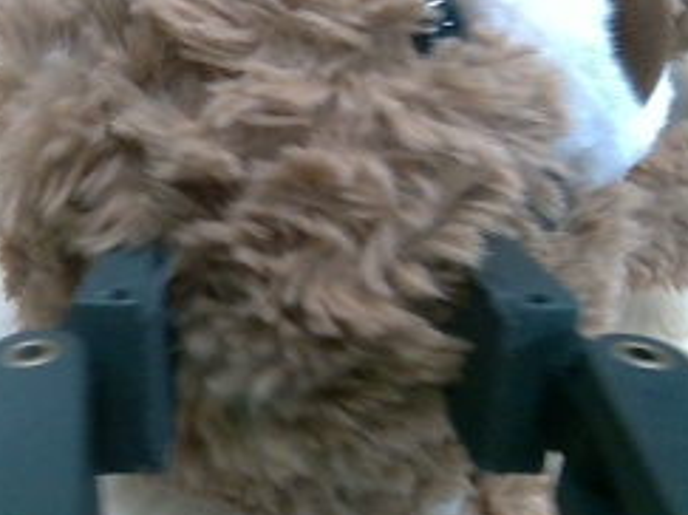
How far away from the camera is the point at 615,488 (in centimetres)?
6.6

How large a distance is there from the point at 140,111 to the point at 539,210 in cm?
6.5

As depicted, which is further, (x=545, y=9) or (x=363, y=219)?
(x=545, y=9)

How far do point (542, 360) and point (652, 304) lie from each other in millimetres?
182

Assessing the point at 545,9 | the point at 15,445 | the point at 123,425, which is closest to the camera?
the point at 15,445

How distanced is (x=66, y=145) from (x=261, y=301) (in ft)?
0.13

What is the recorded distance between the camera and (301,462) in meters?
0.10

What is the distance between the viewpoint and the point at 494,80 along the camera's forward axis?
0.10 metres

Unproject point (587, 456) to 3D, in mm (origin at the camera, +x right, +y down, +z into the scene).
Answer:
(28, 23, 75)

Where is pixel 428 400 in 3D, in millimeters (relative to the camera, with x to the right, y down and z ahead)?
(12, 22, 95)

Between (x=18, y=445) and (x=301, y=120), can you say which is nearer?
(x=18, y=445)

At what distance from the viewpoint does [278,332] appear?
0.09 metres

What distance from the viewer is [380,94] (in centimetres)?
9.1

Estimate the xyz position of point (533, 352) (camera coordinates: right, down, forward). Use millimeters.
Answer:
(23, 12, 80)

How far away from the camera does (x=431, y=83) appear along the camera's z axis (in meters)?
0.10

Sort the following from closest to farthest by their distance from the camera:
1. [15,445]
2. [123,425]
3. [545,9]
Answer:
1. [15,445]
2. [123,425]
3. [545,9]

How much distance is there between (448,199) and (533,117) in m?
0.02

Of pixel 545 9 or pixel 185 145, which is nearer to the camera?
pixel 185 145

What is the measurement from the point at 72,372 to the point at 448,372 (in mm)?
52

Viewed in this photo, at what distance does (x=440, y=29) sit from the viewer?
10.0cm

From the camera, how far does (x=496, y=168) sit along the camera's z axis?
0.312 feet

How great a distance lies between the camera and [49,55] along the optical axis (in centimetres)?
9.6

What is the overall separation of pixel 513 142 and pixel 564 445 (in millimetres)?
46
